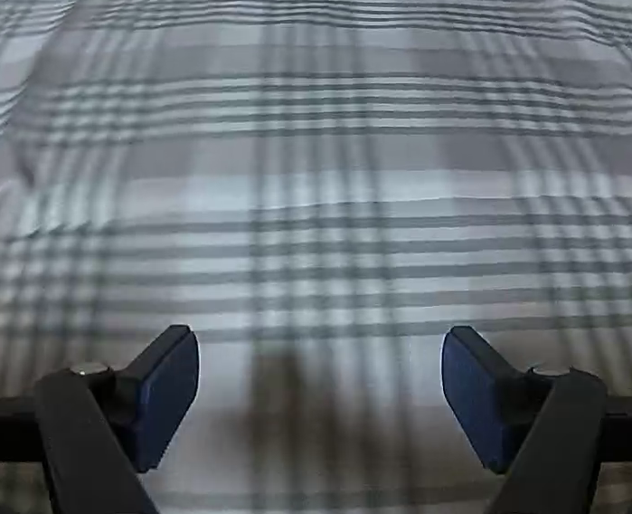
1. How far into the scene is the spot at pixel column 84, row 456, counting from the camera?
76 millimeters
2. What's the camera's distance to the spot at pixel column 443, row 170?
245 millimeters
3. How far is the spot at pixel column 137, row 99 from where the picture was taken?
284 millimeters
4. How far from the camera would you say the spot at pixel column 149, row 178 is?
248 millimeters
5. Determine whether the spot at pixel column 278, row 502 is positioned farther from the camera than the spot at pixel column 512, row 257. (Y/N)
N
